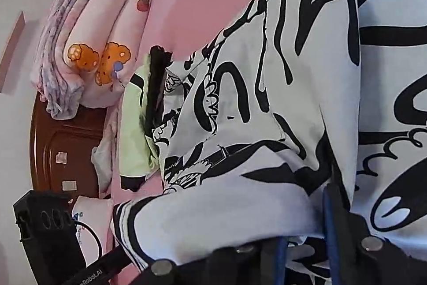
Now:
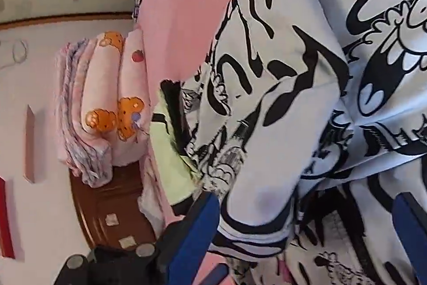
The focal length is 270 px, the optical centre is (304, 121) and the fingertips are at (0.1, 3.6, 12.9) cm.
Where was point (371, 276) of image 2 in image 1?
out of view
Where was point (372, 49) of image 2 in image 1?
[418, 154]
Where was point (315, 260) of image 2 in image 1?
out of view
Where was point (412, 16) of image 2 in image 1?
out of view
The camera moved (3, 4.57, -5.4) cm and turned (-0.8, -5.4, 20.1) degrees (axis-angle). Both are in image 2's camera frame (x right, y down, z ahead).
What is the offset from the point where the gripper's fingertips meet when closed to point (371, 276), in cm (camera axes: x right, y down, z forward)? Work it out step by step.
Match in image 1: out of view, so can't triangulate
Estimated depth ≈ 22.5 cm
Right of the camera ≈ 6.5 cm
Down from the camera ≈ 15.0 cm
Offset = (right, down, depth) − fingertips = (6.5, 15.0, 22.5) − (0.1, 3.6, 12.9) = (6.4, 11.4, 9.6) cm
If I closed now, would that point be between the fingertips? no
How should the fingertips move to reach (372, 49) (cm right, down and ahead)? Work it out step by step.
Match in image 1: (418, 154)
Lens distortion: small
Corrected for the turn = (418, 154) rotated by (0.8, 5.4, -20.1) degrees = (453, 104)
Shift in x = 453 − 372 = 81 px
Pixels from centre = 453 − 304 = 149 px
Depth = (focal length × move right − pixels from centre × move ahead) / shift = (270 × 3 − 149 × (-5.4)) / 81 = (810 − (-804.6)) / 81 = 1614.6 / 81 = 19.9 cm
Right of the camera ≈ 5.2 cm
Down from the camera ≈ -5.6 cm
Offset = (right, down, depth) − fingertips = (5.2, -5.6, 19.9) − (0.1, 3.6, 12.9) = (5.1, -9.2, 7.0) cm
If I closed now, would that point be between the fingertips? no
